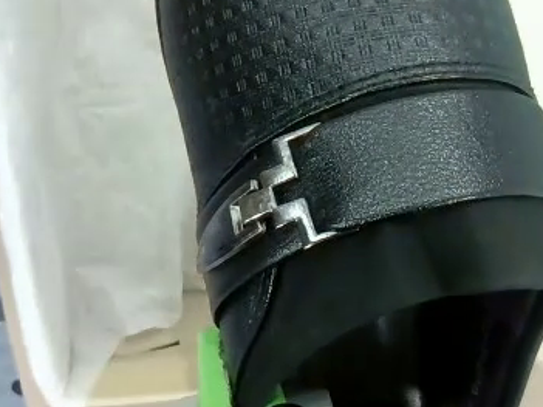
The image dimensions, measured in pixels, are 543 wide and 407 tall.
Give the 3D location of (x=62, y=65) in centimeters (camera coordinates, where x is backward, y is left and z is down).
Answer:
(-25.4, 10.0, -6.7)

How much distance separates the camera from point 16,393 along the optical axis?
2.843 feet

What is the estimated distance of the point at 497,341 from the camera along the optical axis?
12.2 centimetres

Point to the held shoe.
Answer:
(350,34)

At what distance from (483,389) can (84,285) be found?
0.20 metres

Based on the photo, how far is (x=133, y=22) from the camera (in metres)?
0.30

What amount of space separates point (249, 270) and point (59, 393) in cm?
16.4

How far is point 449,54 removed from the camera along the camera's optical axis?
104mm

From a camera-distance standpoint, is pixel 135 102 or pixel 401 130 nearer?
pixel 401 130

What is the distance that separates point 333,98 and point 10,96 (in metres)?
0.16

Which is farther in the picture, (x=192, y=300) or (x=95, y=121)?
(x=192, y=300)

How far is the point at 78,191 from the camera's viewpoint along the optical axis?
10.24 inches

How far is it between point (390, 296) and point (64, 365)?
188mm

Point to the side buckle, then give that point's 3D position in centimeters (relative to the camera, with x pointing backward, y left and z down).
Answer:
[266,194], at (-11.1, 0.1, -0.2)

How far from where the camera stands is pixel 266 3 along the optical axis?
0.11 metres

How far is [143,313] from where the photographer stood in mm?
281

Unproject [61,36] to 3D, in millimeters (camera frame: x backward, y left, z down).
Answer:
(-248, 99, -80)

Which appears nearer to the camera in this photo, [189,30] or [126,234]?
[189,30]

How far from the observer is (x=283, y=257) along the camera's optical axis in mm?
107
